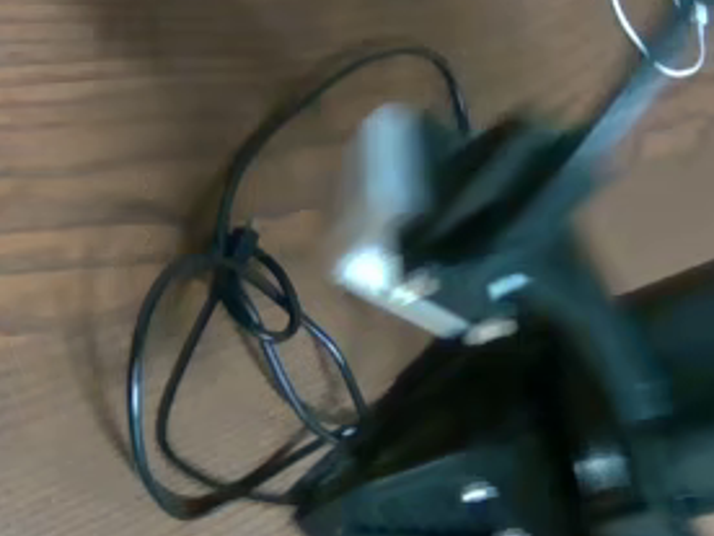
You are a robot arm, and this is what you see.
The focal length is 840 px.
(1) How far does the camera sit from the point at [125, 299]? Roughly is fine.
Solution: That's 30 centimetres.
(2) The point at [259, 459]: less than 14 centimetres from camera? (yes/no)
Solution: no
(3) nearer the camera? the point at [671, 130] or the point at [337, 485]
Solution: That's the point at [337, 485].
(4) How far does the point at [231, 436] lie from the point of view of this shot? Roughly is fine.
Solution: 34 centimetres.
(5) What's the 3D distance the point at [337, 485] to the point at [259, 459]? Roughly is fine.
Solution: Estimated: 11 centimetres.
